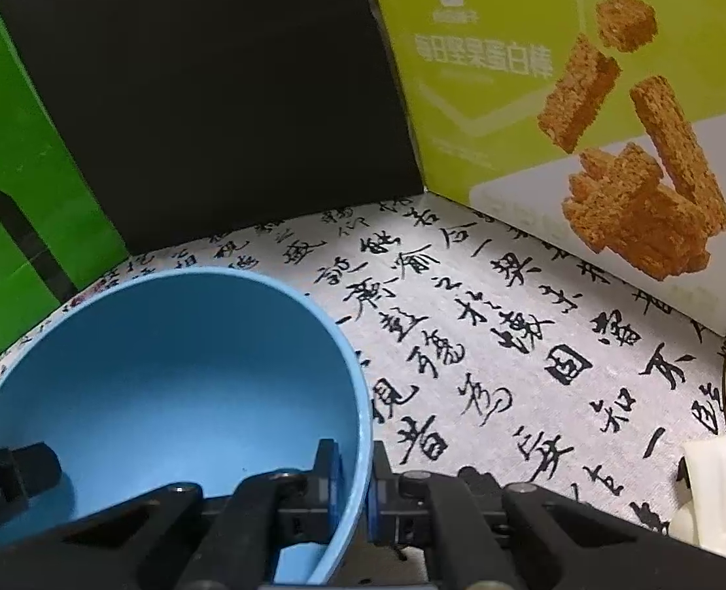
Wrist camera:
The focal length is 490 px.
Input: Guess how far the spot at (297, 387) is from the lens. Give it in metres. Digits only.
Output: 0.170
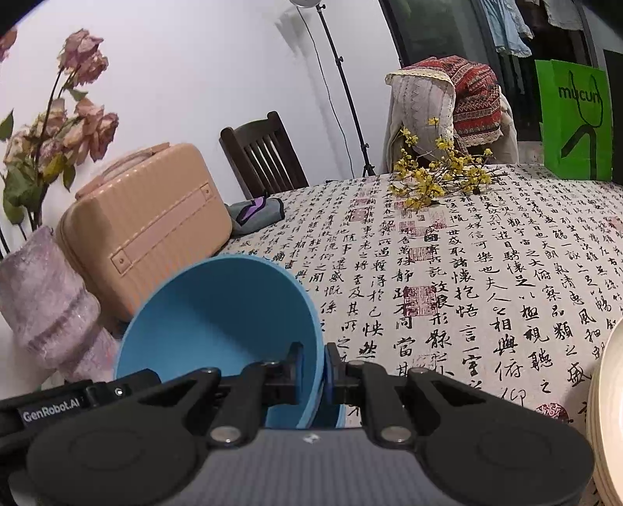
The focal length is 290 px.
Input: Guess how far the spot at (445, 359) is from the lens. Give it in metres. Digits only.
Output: 0.241
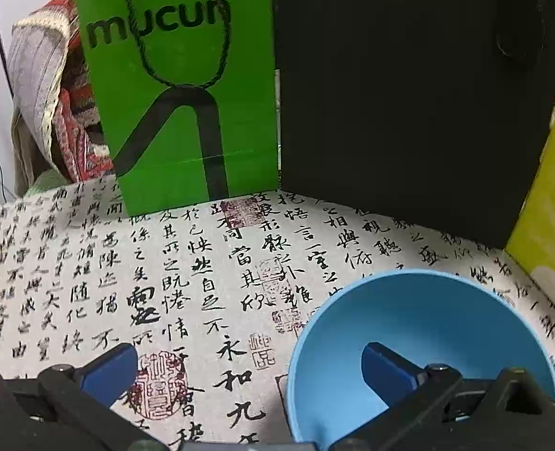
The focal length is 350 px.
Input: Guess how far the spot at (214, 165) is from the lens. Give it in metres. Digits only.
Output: 0.364
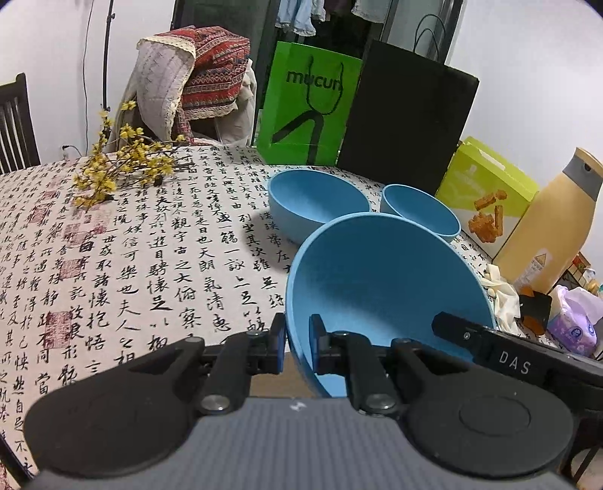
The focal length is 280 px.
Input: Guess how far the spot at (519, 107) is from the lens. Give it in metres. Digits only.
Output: 1.624
